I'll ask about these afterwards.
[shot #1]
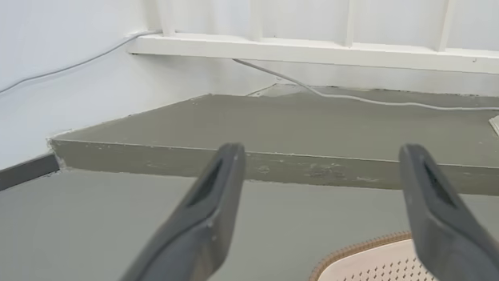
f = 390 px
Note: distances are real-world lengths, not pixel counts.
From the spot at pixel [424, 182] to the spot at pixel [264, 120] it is 83cm.
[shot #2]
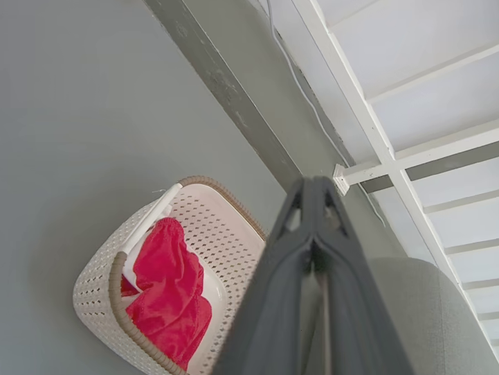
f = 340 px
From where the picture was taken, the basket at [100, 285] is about 38cm away.
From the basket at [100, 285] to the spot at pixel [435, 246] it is 96cm.
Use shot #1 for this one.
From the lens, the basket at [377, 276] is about 52cm away.
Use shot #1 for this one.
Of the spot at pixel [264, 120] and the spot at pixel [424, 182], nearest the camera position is the spot at pixel [424, 182].
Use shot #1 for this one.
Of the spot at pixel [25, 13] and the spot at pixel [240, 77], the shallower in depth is the spot at pixel [25, 13].
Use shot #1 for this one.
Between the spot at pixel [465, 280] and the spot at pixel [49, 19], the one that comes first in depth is the spot at pixel [465, 280].
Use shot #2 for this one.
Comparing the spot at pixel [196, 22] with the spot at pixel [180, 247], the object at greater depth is the spot at pixel [196, 22].
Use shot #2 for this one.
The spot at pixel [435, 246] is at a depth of 99cm.
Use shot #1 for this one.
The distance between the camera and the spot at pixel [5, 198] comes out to 86cm.
